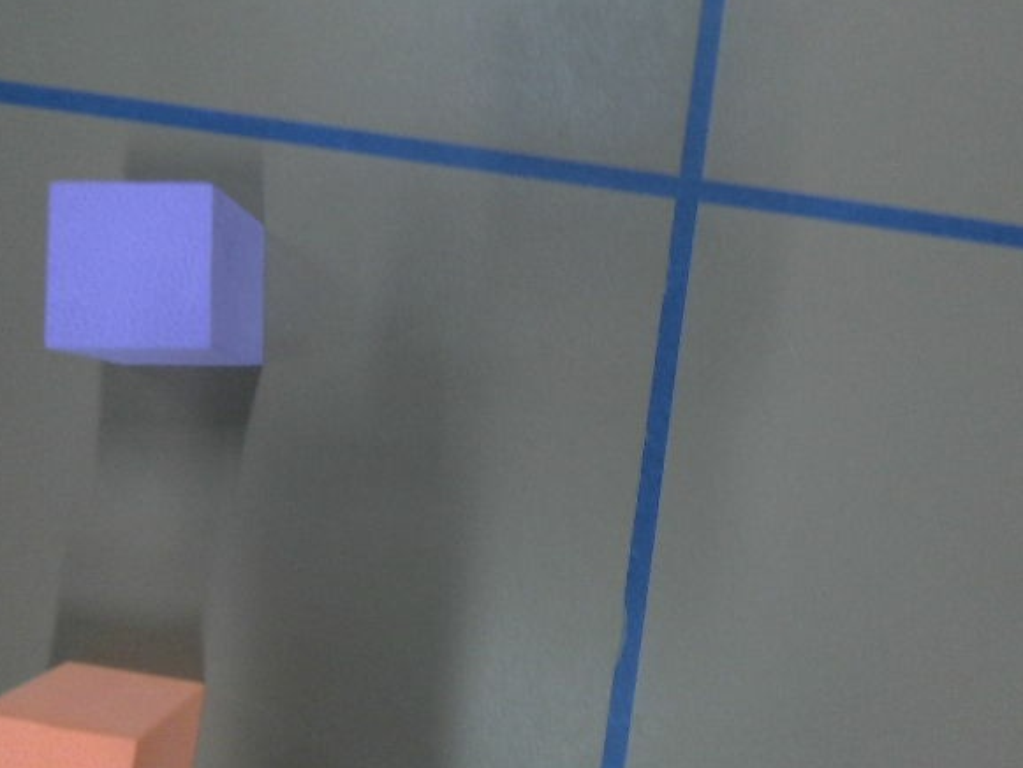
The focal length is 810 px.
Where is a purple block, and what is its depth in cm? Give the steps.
Pixel: (157, 265)
Edge pixels: (49, 271), (263, 276)
Span in the image = √((263 - 49)² + (276 - 271)²) = 214 px
Real span ≈ 8.1 cm
Distance = focal length · real span / span in the image = 810 · 8.1 / 214 = 30.7 cm
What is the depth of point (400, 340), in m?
0.354
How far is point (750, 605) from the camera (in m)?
0.351
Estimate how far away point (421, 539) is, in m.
0.350
